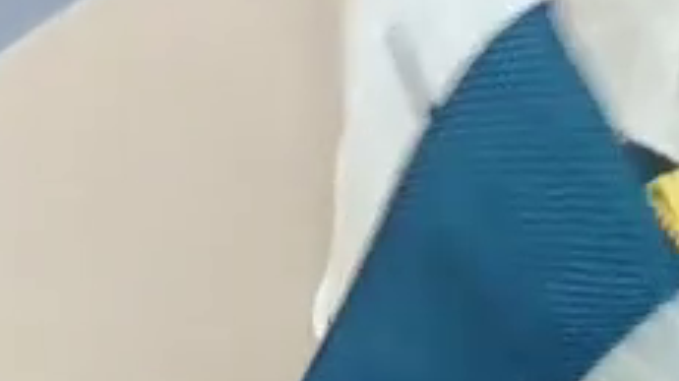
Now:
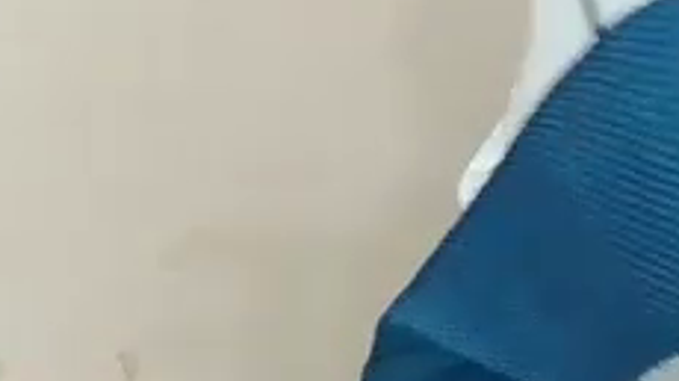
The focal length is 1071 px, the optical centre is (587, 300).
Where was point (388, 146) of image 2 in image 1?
[240, 302]
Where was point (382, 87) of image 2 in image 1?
[222, 246]
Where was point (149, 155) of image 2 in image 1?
[20, 362]
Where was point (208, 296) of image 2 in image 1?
out of view
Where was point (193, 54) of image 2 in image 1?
[41, 256]
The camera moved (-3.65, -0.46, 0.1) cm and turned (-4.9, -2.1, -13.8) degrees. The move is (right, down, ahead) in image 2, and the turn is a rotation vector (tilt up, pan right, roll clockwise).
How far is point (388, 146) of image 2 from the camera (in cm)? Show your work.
Match in image 1: (240, 302)
Lens distortion: too large to triangulate
Depth ≈ 40.7 cm
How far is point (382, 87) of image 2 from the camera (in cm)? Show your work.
Match in image 1: (222, 246)
Lens distortion: too large to triangulate
Depth ≈ 40.8 cm
